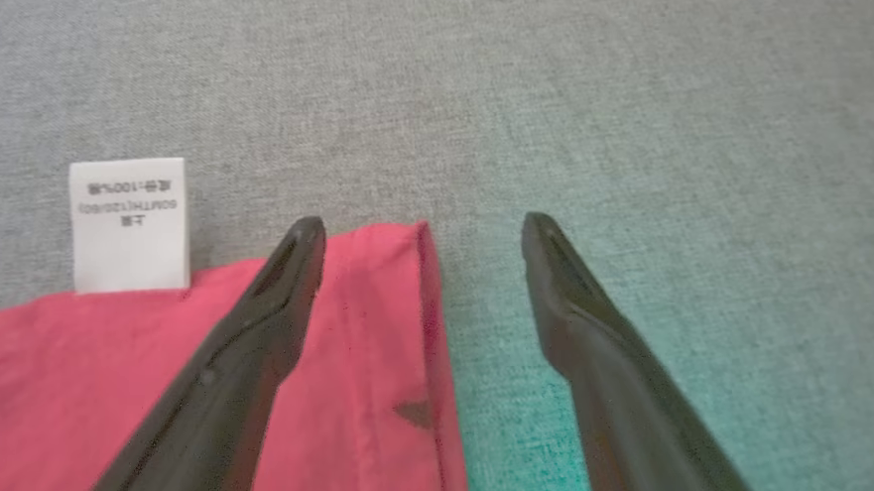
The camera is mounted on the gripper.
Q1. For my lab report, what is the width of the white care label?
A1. 0.028 m.

